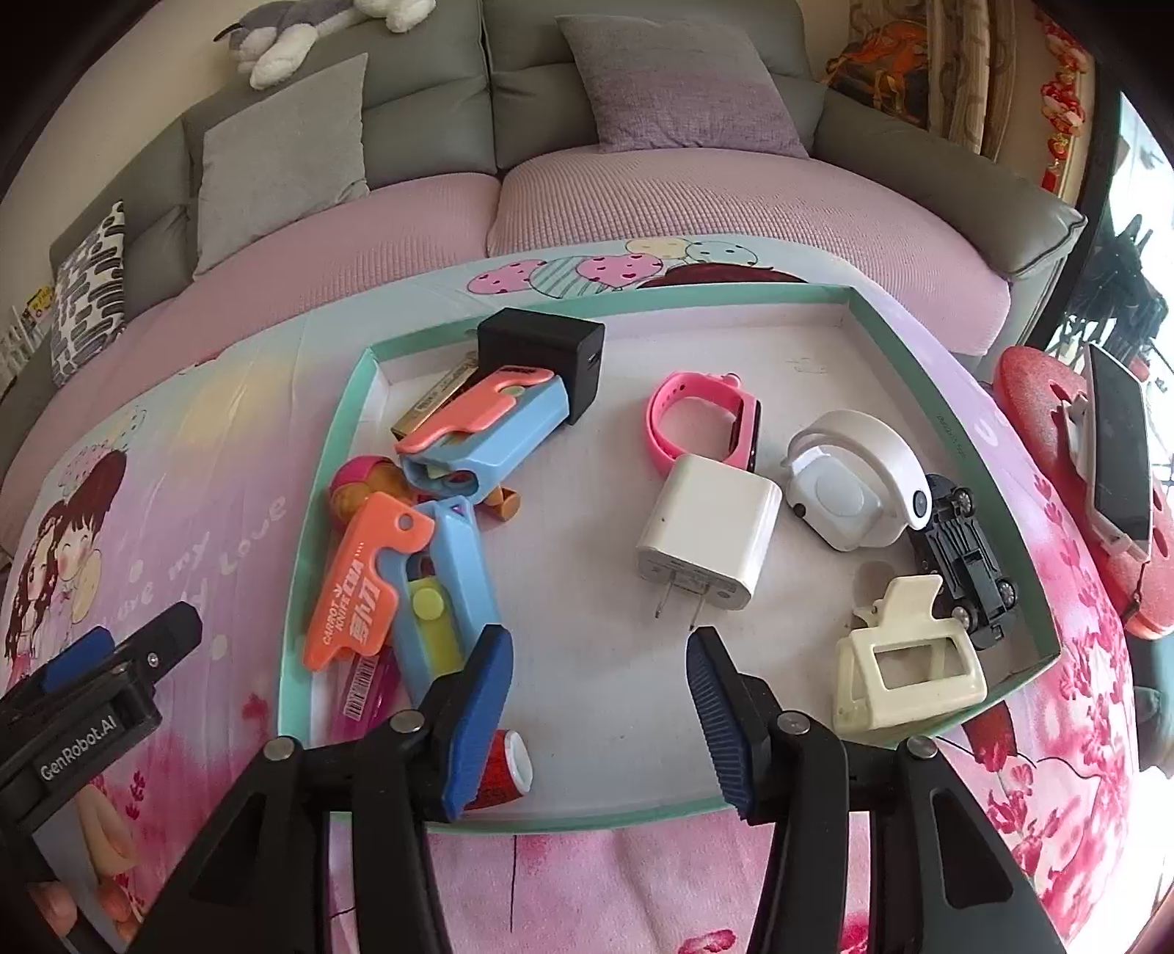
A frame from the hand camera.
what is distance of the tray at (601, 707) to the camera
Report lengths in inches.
It's 5.6 inches away.
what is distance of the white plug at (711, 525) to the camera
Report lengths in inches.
It's 5.6 inches away.
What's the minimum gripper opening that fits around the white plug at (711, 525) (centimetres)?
Looks like 4.0 centimetres.
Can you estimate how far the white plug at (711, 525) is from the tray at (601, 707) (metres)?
That's roughly 0.070 metres.
